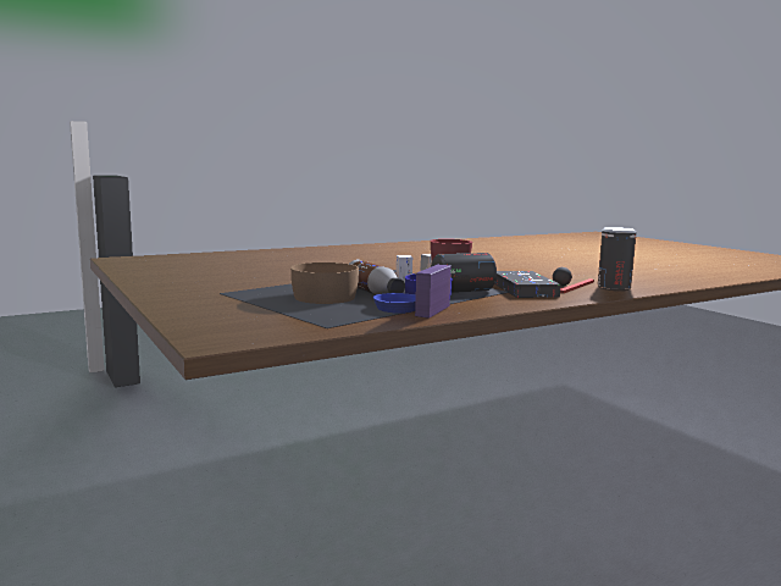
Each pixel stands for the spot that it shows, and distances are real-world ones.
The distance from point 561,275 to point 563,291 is 7 cm.
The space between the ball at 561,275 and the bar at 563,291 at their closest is 1 cm.
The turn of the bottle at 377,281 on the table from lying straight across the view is 60 degrees.
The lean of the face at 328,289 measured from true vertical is 7 degrees.
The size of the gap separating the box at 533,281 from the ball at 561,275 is 3 cm.
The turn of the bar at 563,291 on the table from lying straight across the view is 53 degrees.
